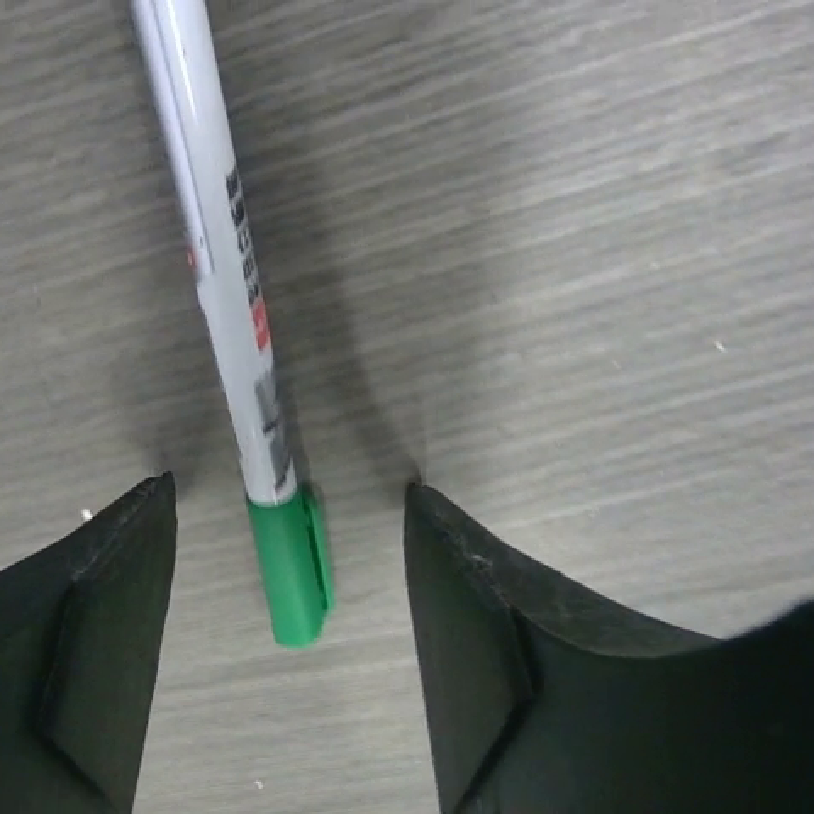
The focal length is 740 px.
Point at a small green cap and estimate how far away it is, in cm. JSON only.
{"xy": [287, 524], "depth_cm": 14.6}
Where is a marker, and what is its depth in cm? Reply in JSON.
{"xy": [223, 262], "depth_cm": 11.5}
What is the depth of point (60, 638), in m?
0.080
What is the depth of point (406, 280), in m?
0.127
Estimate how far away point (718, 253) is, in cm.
12.2
